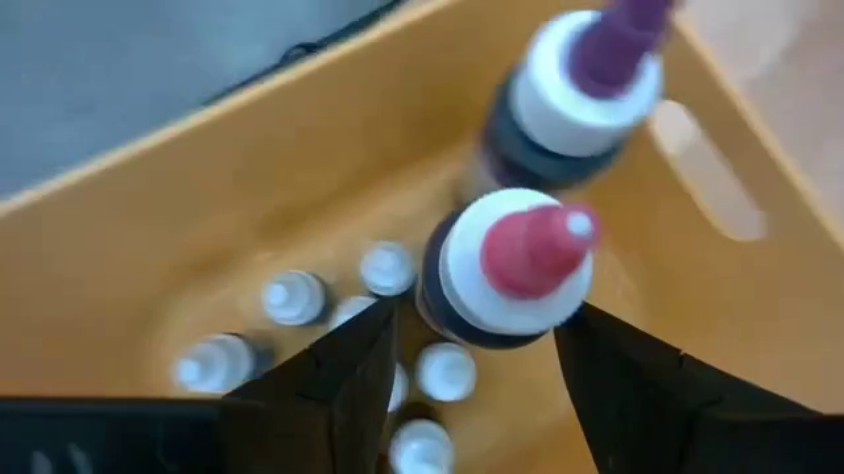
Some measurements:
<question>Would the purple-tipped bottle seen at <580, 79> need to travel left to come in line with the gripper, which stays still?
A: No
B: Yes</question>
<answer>B</answer>
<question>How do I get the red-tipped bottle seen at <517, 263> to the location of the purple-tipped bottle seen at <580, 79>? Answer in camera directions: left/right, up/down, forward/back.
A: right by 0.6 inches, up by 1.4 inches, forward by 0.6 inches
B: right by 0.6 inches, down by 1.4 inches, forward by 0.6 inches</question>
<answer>A</answer>
